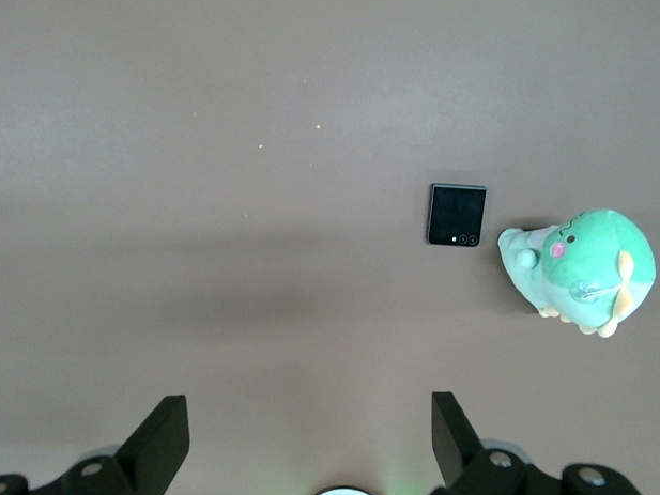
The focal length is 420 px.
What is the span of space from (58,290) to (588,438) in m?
0.842

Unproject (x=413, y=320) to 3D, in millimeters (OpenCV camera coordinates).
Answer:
(122, 106, 603)

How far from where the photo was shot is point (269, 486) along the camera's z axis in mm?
673

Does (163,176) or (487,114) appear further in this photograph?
(163,176)

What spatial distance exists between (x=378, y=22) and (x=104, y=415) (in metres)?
0.713

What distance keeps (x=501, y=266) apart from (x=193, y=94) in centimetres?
48.6

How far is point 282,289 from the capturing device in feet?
1.984

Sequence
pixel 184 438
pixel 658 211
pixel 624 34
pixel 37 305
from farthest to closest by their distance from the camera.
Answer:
pixel 37 305 > pixel 658 211 > pixel 624 34 > pixel 184 438

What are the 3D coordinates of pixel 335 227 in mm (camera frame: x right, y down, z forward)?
(8, -29, 583)

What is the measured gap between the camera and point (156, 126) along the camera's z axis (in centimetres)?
56.9

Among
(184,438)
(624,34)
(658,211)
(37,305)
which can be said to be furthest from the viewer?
(37,305)

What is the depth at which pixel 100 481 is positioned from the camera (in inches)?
3.91

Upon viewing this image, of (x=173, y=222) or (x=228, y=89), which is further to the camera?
(x=173, y=222)

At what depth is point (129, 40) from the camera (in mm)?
548

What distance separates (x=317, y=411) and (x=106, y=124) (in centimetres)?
51.7

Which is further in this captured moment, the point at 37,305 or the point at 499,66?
the point at 37,305

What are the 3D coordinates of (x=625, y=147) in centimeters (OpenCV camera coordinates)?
(39.3, -13.4, 53.9)

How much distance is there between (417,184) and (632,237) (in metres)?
0.256

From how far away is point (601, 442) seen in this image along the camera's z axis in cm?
62.5

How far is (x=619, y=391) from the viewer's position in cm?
60.7

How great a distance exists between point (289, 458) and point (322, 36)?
626 millimetres

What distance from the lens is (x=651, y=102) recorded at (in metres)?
0.527

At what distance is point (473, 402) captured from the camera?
0.624 metres
